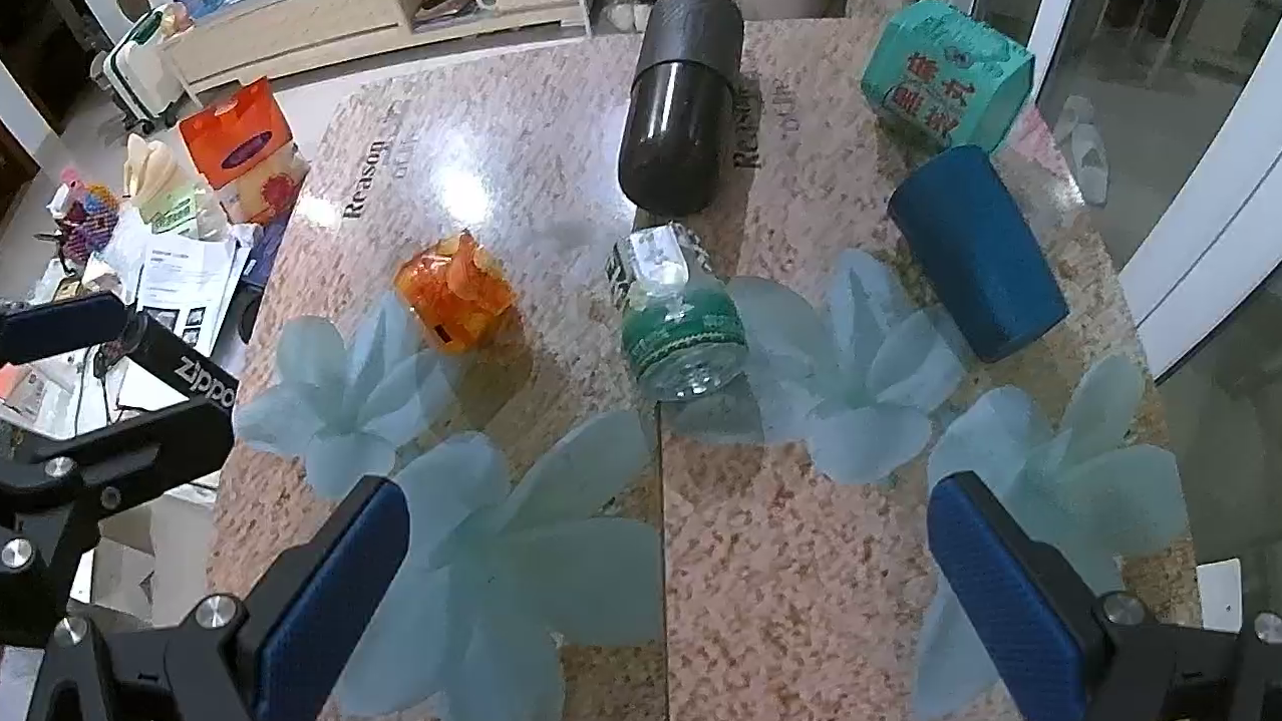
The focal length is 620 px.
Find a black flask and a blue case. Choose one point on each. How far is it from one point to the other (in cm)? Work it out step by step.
Black flask: pixel (681, 101), depth: about 38.1 cm
Blue case: pixel (955, 211), depth: about 32.4 cm
Offset in the image plane: about 17.4 cm
Depth offset = 38.1 - 32.4 = 5.7 cm
Distance = sqrt(offset in the image plane^2 + depth offset^2) = sqrt(17.4^2 + 5.7^2) = 18.3 cm
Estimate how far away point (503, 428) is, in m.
0.353
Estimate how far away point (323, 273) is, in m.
0.429
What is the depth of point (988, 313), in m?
0.310
